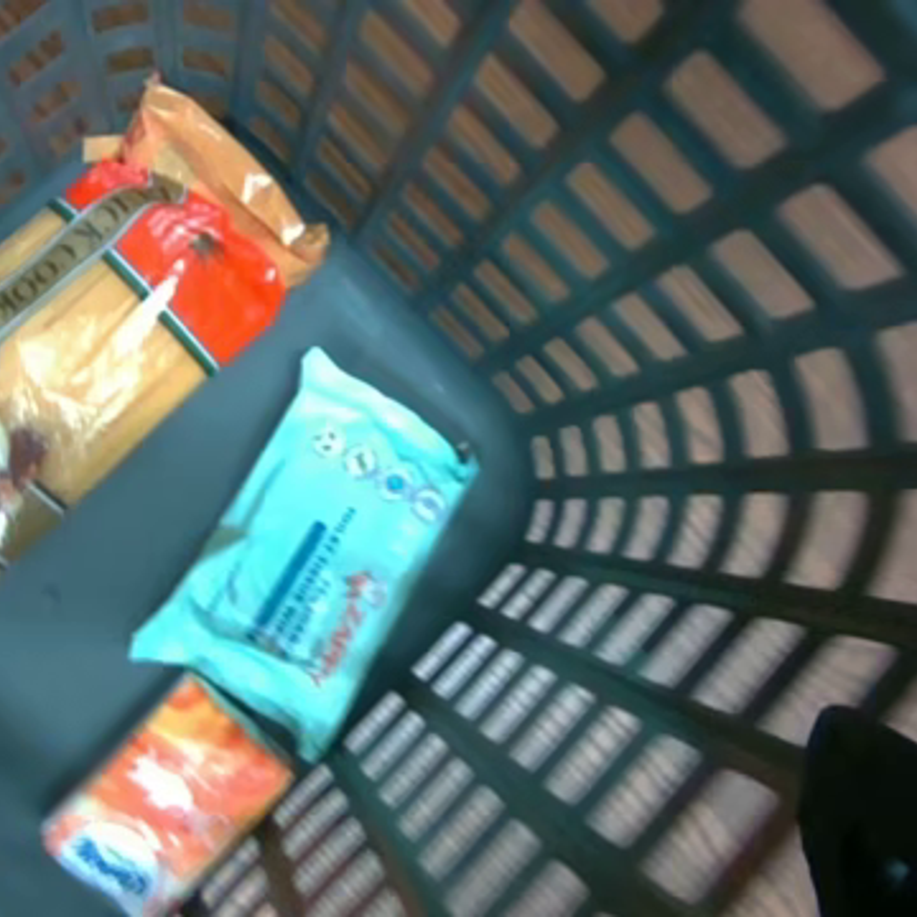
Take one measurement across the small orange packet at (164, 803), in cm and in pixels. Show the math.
Physical span: about 5.2 cm
Edge pixels: (114, 755), (221, 858)
Span in the image = sqrt((221 - 114)^2 + (858 - 755)^2) = 149 px
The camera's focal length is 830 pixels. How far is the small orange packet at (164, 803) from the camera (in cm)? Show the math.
Depth = focal length * physical span / span in the image = 830 * 5.2 / 149 = 29.0 cm
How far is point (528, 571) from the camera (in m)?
0.30
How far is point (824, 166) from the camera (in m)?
0.16
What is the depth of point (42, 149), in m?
0.29
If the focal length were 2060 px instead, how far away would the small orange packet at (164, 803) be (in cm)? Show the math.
Depth = focal length * physical span / span in the image = 2060 * 5.2 / 149 = 71.9 cm
